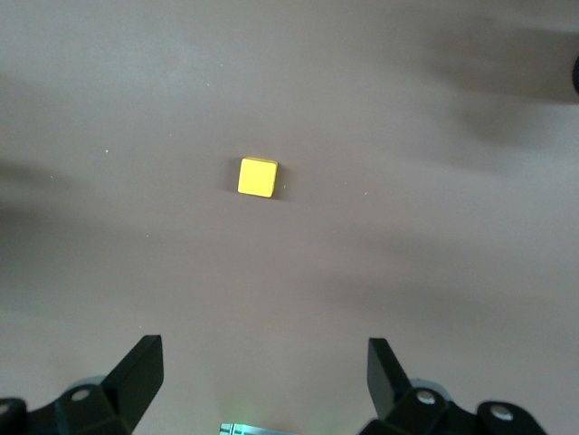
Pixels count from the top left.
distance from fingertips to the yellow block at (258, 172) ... 36.5 cm
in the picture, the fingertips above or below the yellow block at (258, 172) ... below
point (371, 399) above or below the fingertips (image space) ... below
